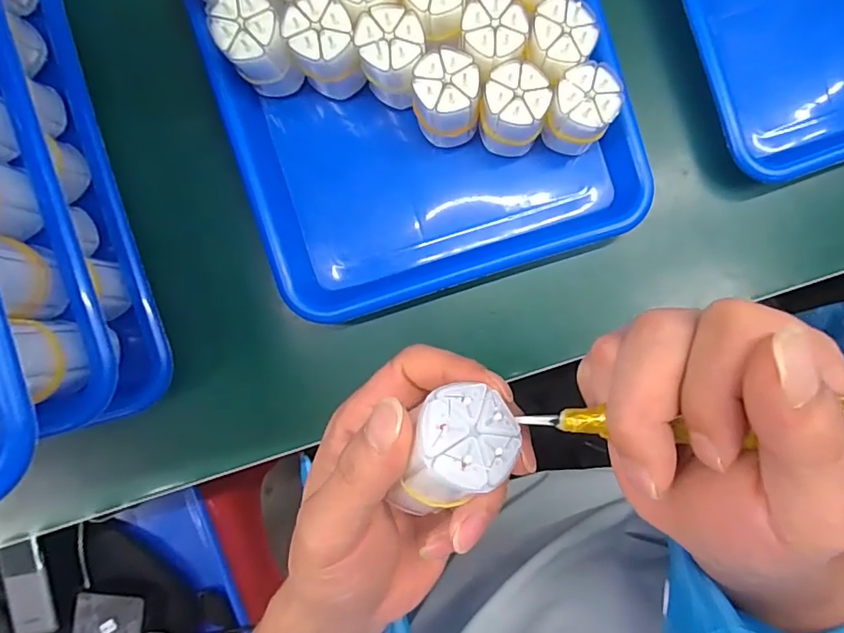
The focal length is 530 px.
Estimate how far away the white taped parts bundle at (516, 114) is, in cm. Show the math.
Edge pixels: (516, 61), (516, 157)
Physical span ≈ 6.0 cm
Span in the image = 157 - 61 = 96 px
Distance from the camera = focal length × physical span / span in the image = 530 × 6.0 / 96 = 33.1 cm
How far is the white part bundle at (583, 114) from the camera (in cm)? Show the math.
Edge pixels: (609, 69), (550, 149)
Physical span ≈ 6.2 cm
Span in the image = √((609 - 550)² + (149 - 69)²) = 99 px
Distance from the camera = focal length × physical span / span in the image = 530 × 6.2 / 99 = 33.2 cm
